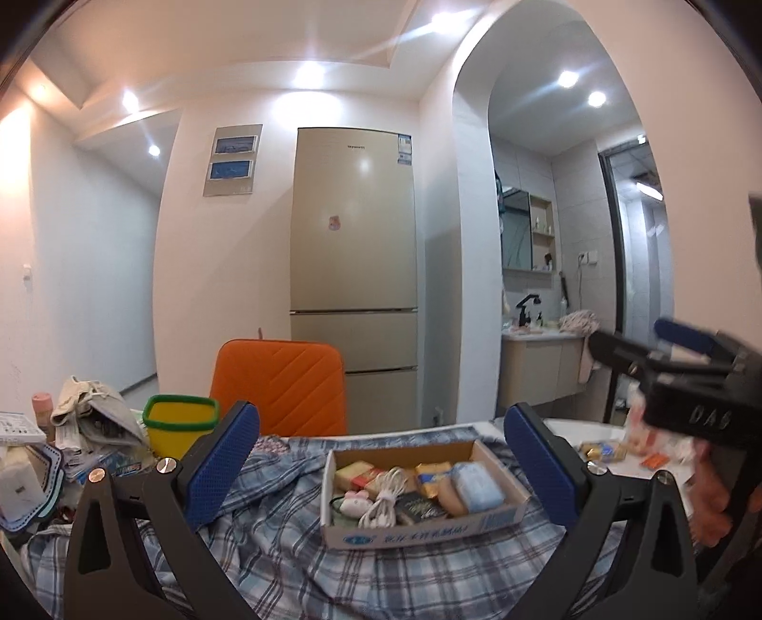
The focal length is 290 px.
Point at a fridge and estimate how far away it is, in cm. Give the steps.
Location: (353, 214)
Edge pixels: (290, 281), (416, 279)
Apparent span = √((416 - 290)² + (281 - 279)²) = 126 px
True span ≈ 51.0 cm
Depth = focal length · true span / apparent span = 290 · 51.0 / 126 = 117.4 cm
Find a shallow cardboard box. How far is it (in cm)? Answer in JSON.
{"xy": [337, 537], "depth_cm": 24.3}
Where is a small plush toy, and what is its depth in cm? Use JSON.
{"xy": [355, 504], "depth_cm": 28.6}
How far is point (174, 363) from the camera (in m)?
1.427
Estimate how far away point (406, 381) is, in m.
1.216
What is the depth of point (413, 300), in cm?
121.1
